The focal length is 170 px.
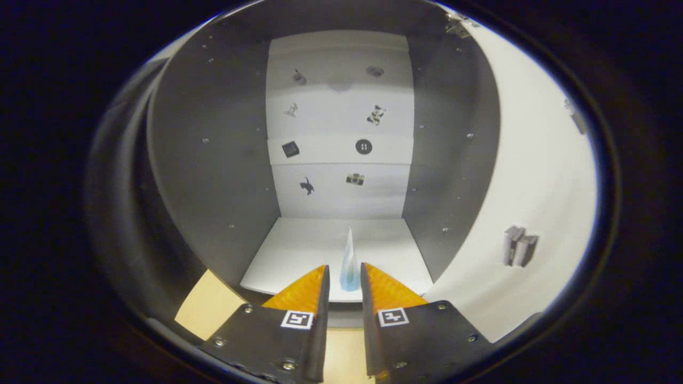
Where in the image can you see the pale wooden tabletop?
(206, 309)

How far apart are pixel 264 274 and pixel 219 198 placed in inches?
6.75

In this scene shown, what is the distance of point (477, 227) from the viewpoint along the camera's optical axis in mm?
160

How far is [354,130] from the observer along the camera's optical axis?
370mm

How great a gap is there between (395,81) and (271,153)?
0.362 metres

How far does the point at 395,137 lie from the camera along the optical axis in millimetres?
374

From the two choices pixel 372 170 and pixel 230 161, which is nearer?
pixel 230 161

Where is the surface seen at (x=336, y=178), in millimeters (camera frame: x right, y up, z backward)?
(-20, 57, -421)

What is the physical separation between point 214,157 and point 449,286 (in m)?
0.410

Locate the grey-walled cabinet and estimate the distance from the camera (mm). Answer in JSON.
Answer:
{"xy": [203, 160], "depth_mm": 177}

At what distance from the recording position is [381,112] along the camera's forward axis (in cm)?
35.0

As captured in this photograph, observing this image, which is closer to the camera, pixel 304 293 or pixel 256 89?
pixel 304 293

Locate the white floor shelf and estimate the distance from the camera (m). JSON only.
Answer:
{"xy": [299, 256], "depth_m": 0.315}

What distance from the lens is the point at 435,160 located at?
0.888 feet

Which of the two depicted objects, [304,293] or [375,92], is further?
[375,92]

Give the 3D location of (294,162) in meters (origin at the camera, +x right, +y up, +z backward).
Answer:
(-0.121, 0.100, -0.402)

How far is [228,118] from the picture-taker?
0.215 m

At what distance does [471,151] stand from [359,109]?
0.902ft

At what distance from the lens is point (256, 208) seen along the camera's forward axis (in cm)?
33.2

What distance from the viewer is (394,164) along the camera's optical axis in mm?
402
